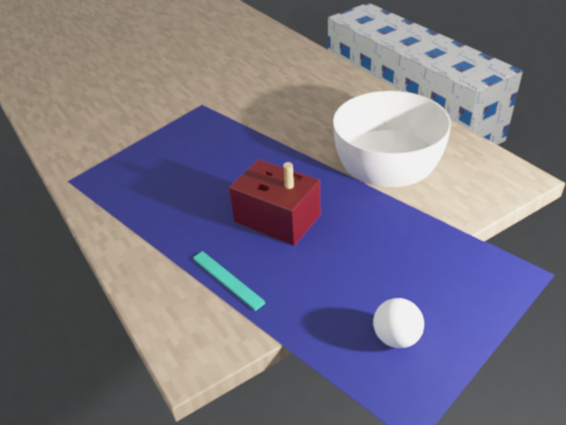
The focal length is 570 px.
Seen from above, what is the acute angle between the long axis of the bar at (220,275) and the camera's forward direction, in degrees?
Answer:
42
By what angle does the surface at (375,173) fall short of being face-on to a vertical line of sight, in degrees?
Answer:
78
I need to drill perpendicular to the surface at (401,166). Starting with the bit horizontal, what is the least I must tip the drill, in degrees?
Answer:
6
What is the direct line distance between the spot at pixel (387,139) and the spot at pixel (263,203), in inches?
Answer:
12.1
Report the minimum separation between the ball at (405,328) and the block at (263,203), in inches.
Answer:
6.8
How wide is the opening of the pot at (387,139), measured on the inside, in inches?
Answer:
6.9
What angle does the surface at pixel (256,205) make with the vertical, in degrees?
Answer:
0
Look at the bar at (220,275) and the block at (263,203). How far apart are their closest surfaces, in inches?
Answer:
3.0
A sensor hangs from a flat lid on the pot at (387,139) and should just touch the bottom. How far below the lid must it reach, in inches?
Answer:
2.7
